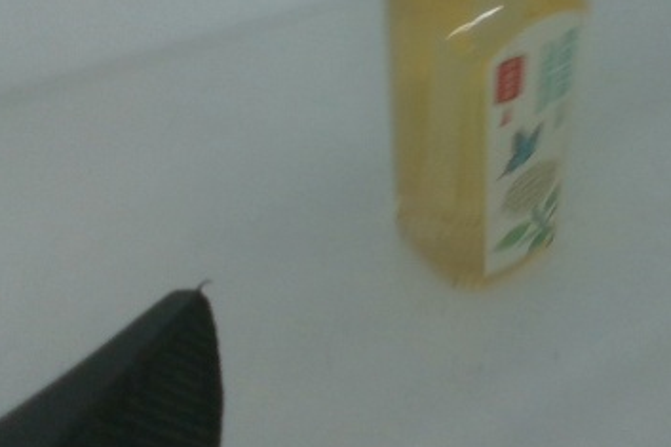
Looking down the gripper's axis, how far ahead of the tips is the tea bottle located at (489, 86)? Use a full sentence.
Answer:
Counting only the direction the gripper points, the tea bottle located at (489, 86) is ahead of the jaw tips by 17.1 cm.
